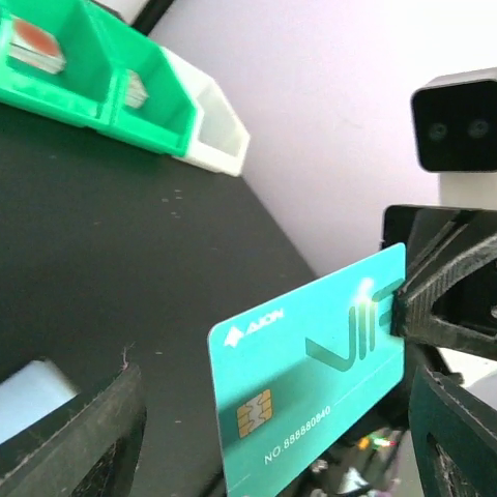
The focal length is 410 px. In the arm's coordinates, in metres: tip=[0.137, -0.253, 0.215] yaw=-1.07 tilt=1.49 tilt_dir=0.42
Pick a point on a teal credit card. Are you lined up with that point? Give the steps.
Teal credit card: pixel (305, 383)
Spot straight below the gripper: (275, 393)
Gap right in the image ≈ 0.010 m
Gap up in the image ≈ 0.008 m
Image right, in the arm's axes = (cos(yaw), sin(yaw)) = (cos(-1.07), sin(-1.07)) = (0.480, -0.877)
Image up, in the arm's axes = (-sin(yaw), cos(yaw)) = (0.877, 0.480)
Move = gap right × image right + gap up × image up = 0.010 × (0.480, -0.877) + 0.008 × (0.877, 0.480) = (0.012, -0.005) m
New position = tip + move = (0.137, -0.253) + (0.012, -0.005) = (0.149, -0.258) m
Length of the move = √(0.012² + (-0.005)²) = 0.013 m
Lined up (within 0.02 m)? 0.013 < 0.02, so yes
